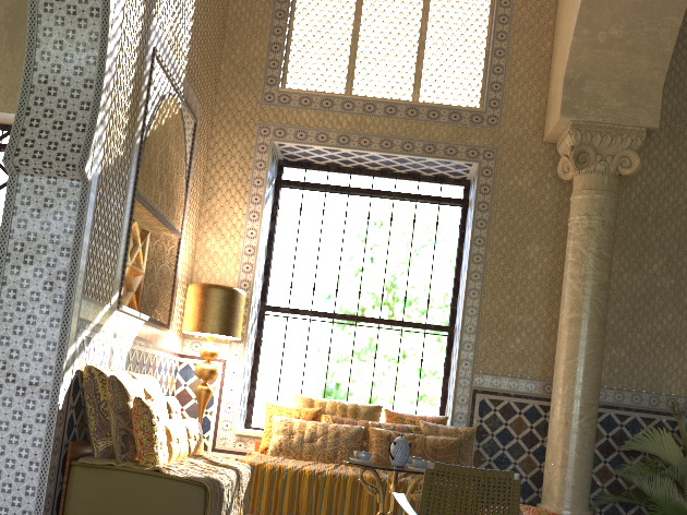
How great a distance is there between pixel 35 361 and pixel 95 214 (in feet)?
4.58

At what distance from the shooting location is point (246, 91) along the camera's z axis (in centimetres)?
1341

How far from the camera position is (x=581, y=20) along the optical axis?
11.8m

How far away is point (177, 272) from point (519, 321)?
14.9 ft

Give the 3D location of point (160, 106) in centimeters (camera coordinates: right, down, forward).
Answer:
(-194, -160, 1032)

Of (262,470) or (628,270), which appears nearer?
(262,470)

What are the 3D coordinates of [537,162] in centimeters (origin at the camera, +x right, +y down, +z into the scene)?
(260, -127, 1316)

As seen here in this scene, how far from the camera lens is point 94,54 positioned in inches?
324

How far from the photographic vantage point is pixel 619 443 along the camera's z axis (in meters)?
12.5

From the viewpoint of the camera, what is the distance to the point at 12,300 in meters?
7.94

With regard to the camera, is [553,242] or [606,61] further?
[553,242]

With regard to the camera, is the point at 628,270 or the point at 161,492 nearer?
the point at 161,492

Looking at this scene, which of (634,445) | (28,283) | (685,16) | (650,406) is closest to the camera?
(28,283)

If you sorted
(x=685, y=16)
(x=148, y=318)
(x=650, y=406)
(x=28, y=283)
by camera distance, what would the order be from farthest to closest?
(x=685, y=16) > (x=650, y=406) > (x=148, y=318) > (x=28, y=283)

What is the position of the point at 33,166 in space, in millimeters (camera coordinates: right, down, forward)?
(-2566, -751, 7986)

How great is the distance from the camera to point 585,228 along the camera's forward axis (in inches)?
476

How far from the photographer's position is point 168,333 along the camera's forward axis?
39.0 ft

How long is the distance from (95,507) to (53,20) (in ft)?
13.6

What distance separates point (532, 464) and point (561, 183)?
12.3ft

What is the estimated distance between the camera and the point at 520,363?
501 inches

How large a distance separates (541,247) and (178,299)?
15.9 feet

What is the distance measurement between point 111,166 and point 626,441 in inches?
268

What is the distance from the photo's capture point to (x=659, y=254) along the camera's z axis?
1292 centimetres
